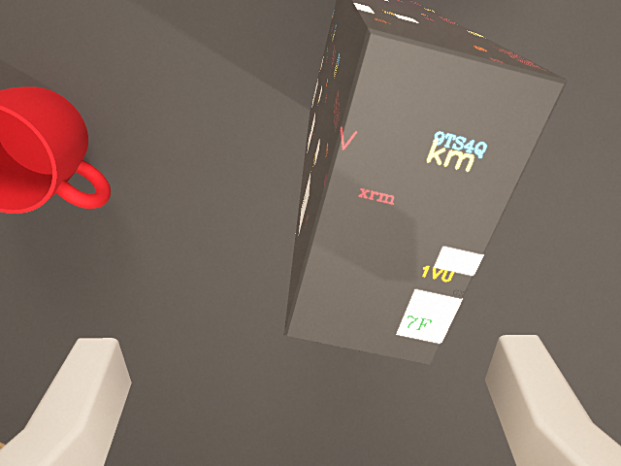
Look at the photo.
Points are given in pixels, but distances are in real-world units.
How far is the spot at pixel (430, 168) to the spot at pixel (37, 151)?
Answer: around 0.328 meters
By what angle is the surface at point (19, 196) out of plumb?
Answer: around 2°
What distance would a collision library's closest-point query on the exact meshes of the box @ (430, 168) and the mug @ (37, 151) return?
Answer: around 0.145 meters
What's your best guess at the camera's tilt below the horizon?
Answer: around 61°
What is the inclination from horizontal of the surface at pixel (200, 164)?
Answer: around 0°
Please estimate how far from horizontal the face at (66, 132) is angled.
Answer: around 87°
